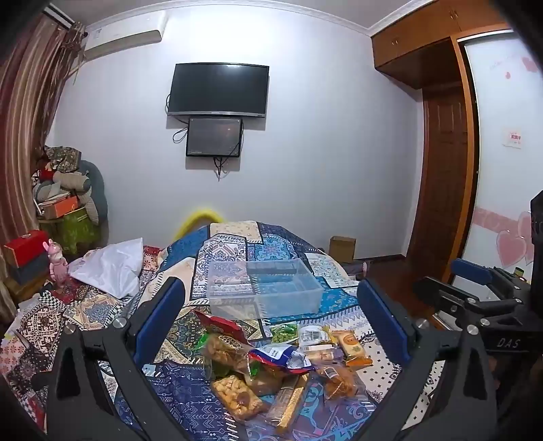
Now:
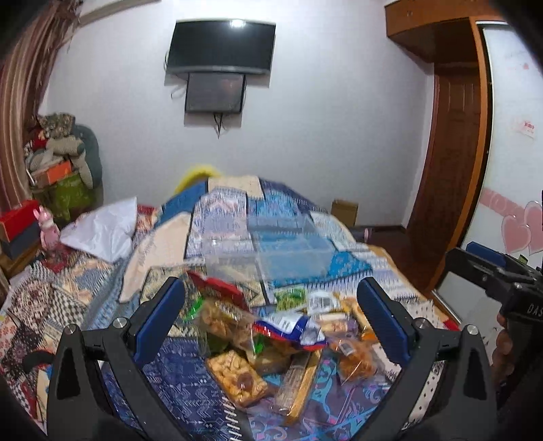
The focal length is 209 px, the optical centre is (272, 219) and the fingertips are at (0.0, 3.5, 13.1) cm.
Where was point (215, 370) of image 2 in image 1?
[218, 390]
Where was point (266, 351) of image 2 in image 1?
[260, 375]
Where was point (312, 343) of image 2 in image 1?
[298, 367]
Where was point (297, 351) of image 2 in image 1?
[286, 374]
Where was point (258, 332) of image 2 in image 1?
[253, 359]
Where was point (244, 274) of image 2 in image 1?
[243, 313]
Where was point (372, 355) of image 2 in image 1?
[354, 379]
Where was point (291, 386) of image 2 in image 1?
[281, 402]
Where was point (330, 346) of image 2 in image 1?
[317, 371]
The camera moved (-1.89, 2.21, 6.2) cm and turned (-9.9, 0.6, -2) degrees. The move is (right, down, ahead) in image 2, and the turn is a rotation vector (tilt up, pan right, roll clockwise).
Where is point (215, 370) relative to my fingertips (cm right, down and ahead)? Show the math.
Match in image 1: (218, 390)
Lens distortion: too large to triangulate
Depth ≈ 19.2 cm
Right of the camera ≈ -6.7 cm
Down from the camera ≈ 17.8 cm
From the fingertips = (right, down, depth) - fingertips = (-6.7, 17.8, 19.2) - (0.0, 3.5, 13.1) = (-6.7, 14.3, 6.1) cm
Between the fingers? no
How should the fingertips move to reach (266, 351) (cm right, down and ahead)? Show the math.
Match in image 1: (260, 375)
Lens distortion: too large to triangulate
Depth ≈ 22.1 cm
Right of the camera ≈ -0.7 cm
Down from the camera ≈ 16.5 cm
From the fingertips = (right, down, depth) - fingertips = (-0.7, 16.5, 22.1) - (0.0, 3.5, 13.1) = (-0.7, 13.0, 9.0) cm
Between the fingers? no
